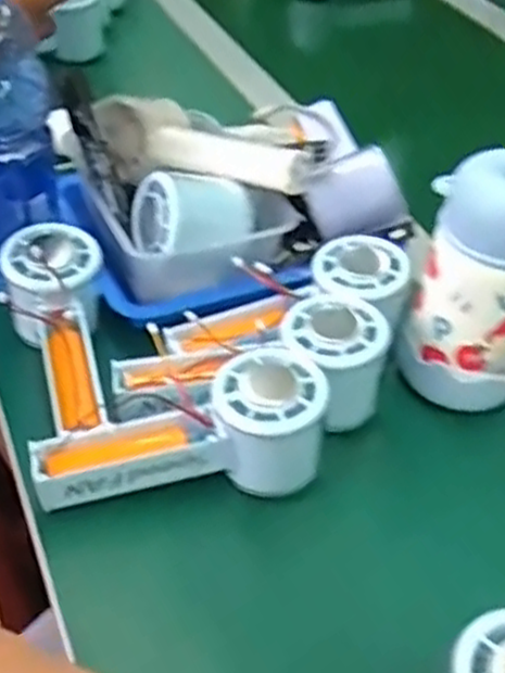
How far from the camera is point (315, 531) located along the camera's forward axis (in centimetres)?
46.3

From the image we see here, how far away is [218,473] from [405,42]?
870mm

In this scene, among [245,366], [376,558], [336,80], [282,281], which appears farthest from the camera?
[336,80]

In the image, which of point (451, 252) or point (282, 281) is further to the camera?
point (282, 281)

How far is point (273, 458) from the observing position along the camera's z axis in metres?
0.409

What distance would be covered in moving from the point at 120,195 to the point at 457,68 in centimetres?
77.5

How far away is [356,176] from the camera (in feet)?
1.850

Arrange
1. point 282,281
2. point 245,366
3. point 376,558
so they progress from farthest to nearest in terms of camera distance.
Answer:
point 282,281 > point 376,558 > point 245,366

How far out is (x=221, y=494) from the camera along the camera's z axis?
43.6 cm

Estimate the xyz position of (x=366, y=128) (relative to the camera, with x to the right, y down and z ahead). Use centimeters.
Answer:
(15.8, -28.9, 117.5)

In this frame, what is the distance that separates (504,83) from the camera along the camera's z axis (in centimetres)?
117.1

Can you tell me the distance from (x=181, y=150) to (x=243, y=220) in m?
0.086

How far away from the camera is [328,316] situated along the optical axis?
18.07 inches

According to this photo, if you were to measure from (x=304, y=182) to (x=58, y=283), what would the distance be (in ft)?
0.602

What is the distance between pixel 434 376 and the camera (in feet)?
1.597

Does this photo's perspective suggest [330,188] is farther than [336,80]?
No

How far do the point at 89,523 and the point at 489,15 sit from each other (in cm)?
96.5

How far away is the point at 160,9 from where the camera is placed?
3.950ft

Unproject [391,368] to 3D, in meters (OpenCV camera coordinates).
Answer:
(0.087, 0.021, 0.527)

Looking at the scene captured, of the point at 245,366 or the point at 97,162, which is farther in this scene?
the point at 97,162

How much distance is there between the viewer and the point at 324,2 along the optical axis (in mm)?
1071

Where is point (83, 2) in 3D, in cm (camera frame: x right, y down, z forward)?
(-17.5, -34.4, 85.6)

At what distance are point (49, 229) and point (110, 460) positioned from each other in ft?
0.538
